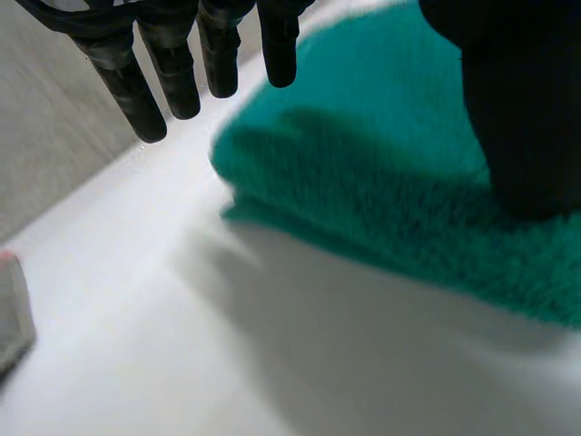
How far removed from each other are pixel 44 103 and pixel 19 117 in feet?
0.128

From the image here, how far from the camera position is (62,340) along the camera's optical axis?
0.726 feet

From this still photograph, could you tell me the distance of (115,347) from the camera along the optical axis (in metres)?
0.190

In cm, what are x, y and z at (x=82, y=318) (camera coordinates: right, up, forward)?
(-13.6, -6.3, 23.0)

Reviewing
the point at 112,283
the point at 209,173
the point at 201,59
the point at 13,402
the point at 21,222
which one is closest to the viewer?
the point at 13,402

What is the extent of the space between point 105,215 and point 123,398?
9.92 inches

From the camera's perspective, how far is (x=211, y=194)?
27.6cm

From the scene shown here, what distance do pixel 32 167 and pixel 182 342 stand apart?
1.642ft

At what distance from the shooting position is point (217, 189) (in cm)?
28.1

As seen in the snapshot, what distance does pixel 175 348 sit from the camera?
0.562 feet

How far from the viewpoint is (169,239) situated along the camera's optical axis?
0.254 metres

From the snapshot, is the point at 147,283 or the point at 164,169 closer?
the point at 147,283

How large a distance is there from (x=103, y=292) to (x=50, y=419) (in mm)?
84

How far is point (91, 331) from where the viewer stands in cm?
21.4

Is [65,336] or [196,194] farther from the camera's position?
[196,194]

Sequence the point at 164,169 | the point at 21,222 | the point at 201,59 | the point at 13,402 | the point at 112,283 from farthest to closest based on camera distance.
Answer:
1. the point at 201,59
2. the point at 21,222
3. the point at 164,169
4. the point at 112,283
5. the point at 13,402

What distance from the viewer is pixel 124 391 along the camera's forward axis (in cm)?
16.4

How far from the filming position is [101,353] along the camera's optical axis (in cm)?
19.2

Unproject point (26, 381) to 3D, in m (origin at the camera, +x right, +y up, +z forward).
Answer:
(-0.154, -0.093, 0.206)

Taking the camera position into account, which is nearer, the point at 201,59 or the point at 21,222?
the point at 21,222

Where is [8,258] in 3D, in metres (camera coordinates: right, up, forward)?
(-0.324, -0.043, 0.405)

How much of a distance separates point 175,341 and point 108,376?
0.039m

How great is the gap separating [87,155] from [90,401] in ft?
1.615
